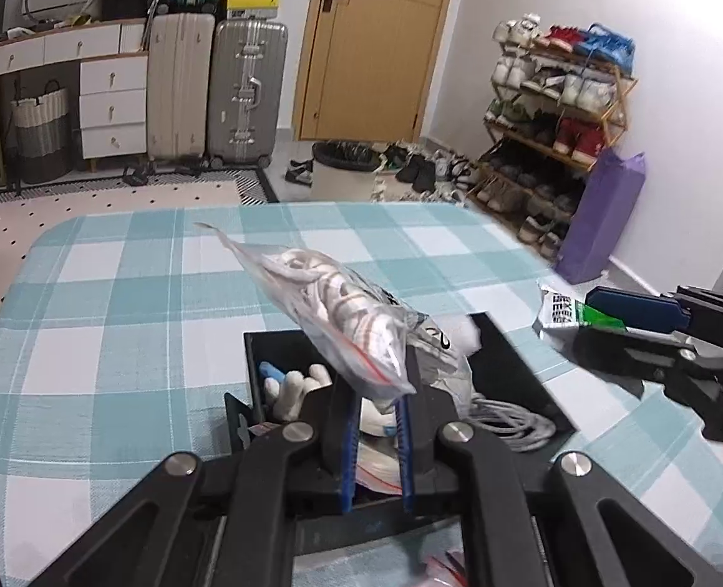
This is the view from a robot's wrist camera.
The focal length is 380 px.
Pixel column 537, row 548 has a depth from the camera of 4.8 cm.
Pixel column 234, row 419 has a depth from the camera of 18.4 cm.
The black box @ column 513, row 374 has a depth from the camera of 24.8 cm.
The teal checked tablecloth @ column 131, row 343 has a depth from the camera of 27.8 cm.
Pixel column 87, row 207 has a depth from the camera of 124.8 cm.
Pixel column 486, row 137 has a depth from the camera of 201.0 cm.
